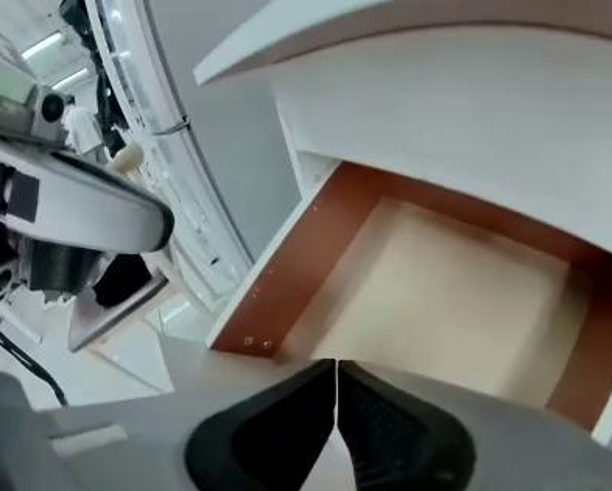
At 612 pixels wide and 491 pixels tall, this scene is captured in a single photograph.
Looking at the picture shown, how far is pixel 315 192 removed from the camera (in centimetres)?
24.1

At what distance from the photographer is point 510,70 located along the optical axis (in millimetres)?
56

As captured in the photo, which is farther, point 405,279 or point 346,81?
point 405,279

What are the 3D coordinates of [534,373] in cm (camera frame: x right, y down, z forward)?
(19.4, 11.2, 13.2)

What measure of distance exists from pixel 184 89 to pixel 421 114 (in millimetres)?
532

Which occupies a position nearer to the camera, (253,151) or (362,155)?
(362,155)

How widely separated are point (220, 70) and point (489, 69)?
144 millimetres

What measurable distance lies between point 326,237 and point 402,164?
14.7cm

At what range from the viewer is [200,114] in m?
0.48

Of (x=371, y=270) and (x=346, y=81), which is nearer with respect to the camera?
(x=346, y=81)

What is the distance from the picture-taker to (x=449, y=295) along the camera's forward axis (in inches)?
8.22

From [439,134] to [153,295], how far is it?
1.949 ft

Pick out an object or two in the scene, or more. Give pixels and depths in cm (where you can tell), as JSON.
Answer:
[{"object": "open drawer", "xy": [469, 270], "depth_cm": 20.7}, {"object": "white counter", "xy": [548, 8]}]

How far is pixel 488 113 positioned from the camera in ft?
0.24

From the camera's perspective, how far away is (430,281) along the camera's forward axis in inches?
8.88

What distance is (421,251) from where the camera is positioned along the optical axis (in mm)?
245

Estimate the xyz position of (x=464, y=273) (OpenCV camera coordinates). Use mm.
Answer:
(162, 29, 208)

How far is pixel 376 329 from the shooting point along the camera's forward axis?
235 mm
